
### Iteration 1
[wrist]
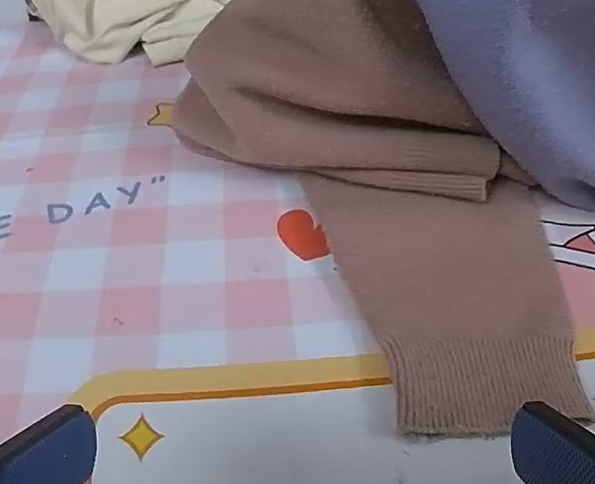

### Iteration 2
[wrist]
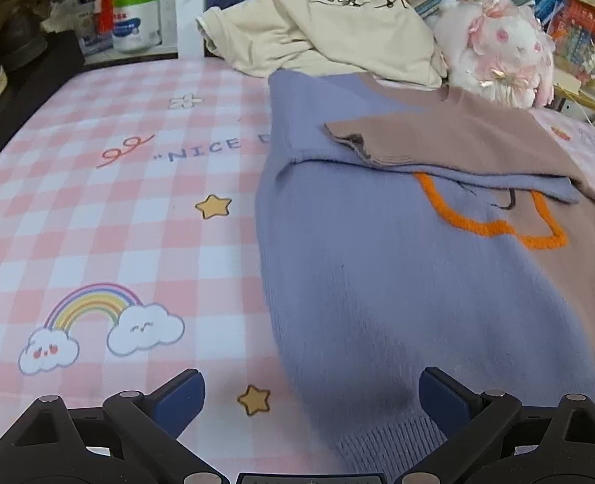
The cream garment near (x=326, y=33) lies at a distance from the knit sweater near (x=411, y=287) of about 39.2 cm.
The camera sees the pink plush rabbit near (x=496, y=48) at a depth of 42.3 cm.
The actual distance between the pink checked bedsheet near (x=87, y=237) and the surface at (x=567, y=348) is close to 33.5 cm.
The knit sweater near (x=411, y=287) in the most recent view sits 21.8 cm from the camera.
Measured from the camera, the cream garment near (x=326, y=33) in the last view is 45.2 cm away.
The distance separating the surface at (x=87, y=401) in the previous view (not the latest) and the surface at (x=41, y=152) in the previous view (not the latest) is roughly 17.1 cm.
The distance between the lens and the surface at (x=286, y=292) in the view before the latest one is 26.3 cm.
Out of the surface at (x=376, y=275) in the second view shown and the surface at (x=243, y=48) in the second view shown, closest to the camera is the surface at (x=376, y=275) in the second view shown.
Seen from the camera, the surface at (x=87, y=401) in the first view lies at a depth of 22.1 cm.
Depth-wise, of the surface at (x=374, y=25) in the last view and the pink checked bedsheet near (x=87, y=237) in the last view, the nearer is the pink checked bedsheet near (x=87, y=237) in the last view.
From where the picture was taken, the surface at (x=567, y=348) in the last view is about 19.1 cm away.
